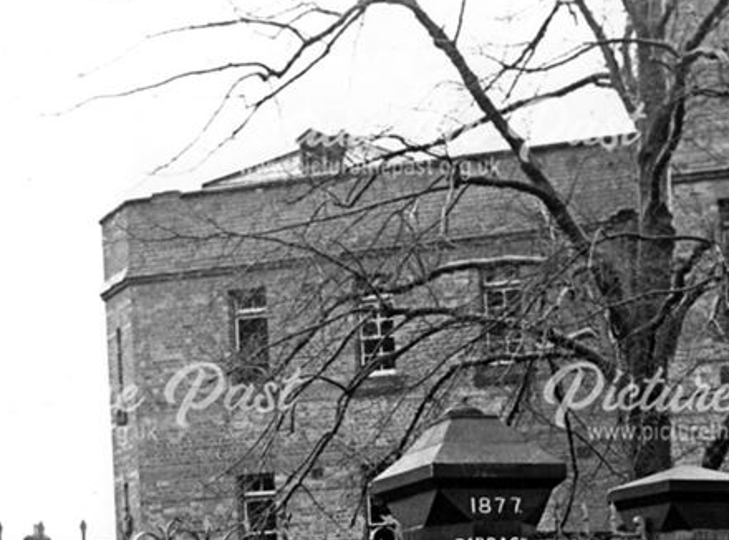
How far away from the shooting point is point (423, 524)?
11514 millimetres

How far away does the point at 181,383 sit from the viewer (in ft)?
105

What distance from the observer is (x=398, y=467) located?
11784 mm

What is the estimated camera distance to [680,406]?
772 inches

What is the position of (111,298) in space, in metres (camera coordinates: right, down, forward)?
(-4.52, 0.53, 33.96)

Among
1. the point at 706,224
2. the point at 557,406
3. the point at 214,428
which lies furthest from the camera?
the point at 214,428

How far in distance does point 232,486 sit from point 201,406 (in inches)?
59.8

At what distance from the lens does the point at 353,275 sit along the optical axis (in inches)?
631

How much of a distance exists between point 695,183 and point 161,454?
10.3m

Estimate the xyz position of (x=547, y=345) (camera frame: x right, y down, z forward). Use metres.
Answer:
(1.57, 0.65, 16.16)

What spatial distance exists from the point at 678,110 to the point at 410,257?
2.65m

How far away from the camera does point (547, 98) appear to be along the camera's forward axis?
53.0ft

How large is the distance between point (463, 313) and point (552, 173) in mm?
13346

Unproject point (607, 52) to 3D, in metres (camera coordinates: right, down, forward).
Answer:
(2.11, -1.89, 16.51)

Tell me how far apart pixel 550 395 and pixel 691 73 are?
349 cm

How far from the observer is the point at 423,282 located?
1582 cm

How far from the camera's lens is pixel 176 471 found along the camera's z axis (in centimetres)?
3164

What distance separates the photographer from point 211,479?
30851 millimetres

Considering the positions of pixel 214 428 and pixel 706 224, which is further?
pixel 214 428

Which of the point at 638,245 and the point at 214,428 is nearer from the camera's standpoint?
the point at 638,245

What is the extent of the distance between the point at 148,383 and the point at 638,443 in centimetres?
1773

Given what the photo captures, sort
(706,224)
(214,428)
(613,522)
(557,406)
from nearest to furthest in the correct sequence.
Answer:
(613,522), (557,406), (706,224), (214,428)
